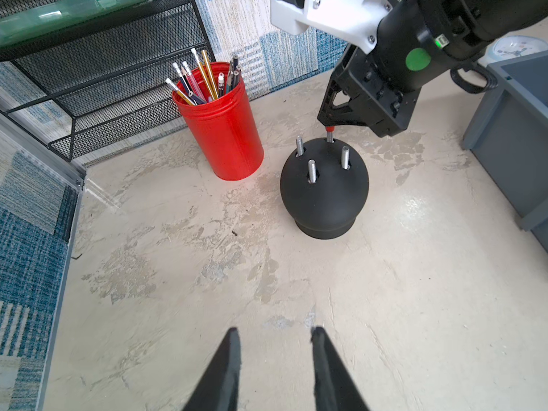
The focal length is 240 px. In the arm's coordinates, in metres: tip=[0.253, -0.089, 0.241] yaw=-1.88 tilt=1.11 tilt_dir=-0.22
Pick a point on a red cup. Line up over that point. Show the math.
Red cup: pixel (223, 134)
Spot straight below the gripper: (314, 375)
Gap right in the image ≈ -0.105 m
Gap up in the image ≈ 0.282 m
Image right, in the arm's axes = (cos(yaw), sin(yaw)) = (cos(-1.88), sin(-1.88)) = (-0.304, -0.953)
Image up, in the arm's axes = (-sin(yaw), cos(yaw)) = (0.953, -0.304)
Move = gap right · image right + gap up · image up = -0.105 · (-0.304, -0.953) + 0.282 · (0.953, -0.304) = (0.301, 0.014) m
New position = tip + move = (0.253, -0.089) + (0.301, 0.014) = (0.554, -0.075) m
Distance to move = √(0.301² + 0.014²) = 0.301 m
Already lined up (within 0.02 m)? 0.301 ≥ 0.02, so no
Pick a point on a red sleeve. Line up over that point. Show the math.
Red sleeve: pixel (329, 129)
Spot straight below the gripper: (314, 375)
Gap right in the image ≈ 0.045 m
Gap up in the image ≈ 0.217 m
Image right, in the arm's axes = (cos(yaw), sin(yaw)) = (cos(-1.88), sin(-1.88)) = (-0.304, -0.953)
Image up, in the arm's axes = (-sin(yaw), cos(yaw)) = (0.953, -0.304)
Move = gap right · image right + gap up · image up = 0.045 · (-0.304, -0.953) + 0.217 · (0.953, -0.304) = (0.193, -0.109) m
New position = tip + move = (0.253, -0.089) + (0.193, -0.109) = (0.446, -0.198) m
Distance to move = √(0.193² + (-0.109)²) = 0.222 m
Already lined up (within 0.02 m)? 0.222 ≥ 0.02, so no
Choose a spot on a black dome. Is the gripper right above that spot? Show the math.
Black dome: pixel (323, 195)
Spot straight below the gripper: (314, 375)
Gap right in the image ≈ 0.030 m
Gap up in the image ≈ 0.155 m
Image right, in the arm's axes = (cos(yaw), sin(yaw)) = (cos(-1.88), sin(-1.88)) = (-0.304, -0.953)
Image up, in the arm's axes = (-sin(yaw), cos(yaw)) = (0.953, -0.304)
Move = gap right · image right + gap up · image up = 0.030 · (-0.304, -0.953) + 0.155 · (0.953, -0.304) = (0.139, -0.076) m
New position = tip + move = (0.253, -0.089) + (0.139, -0.076) = (0.392, -0.165) m
Distance to move = √(0.139² + (-0.076)²) = 0.158 m
Lined up (within 0.02 m)? 0.158 ≥ 0.02, so no
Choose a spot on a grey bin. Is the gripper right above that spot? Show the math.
Grey bin: pixel (543, 141)
Spot straight below the gripper: (314, 375)
Gap right in the image ≈ 0.277 m
Gap up in the image ≈ 0.194 m
Image right, in the arm's axes = (cos(yaw), sin(yaw)) = (cos(-1.88), sin(-1.88)) = (-0.304, -0.953)
Image up, in the arm's axes = (-sin(yaw), cos(yaw)) = (0.953, -0.304)
Move = gap right · image right + gap up · image up = 0.277 · (-0.304, -0.953) + 0.194 · (0.953, -0.304) = (0.101, -0.323) m
New position = tip + move = (0.253, -0.089) + (0.101, -0.323) = (0.354, -0.412) m
Distance to move = √(0.101² + (-0.323)²) = 0.338 m
Lined up (within 0.02 m)? 0.338 ≥ 0.02, so no
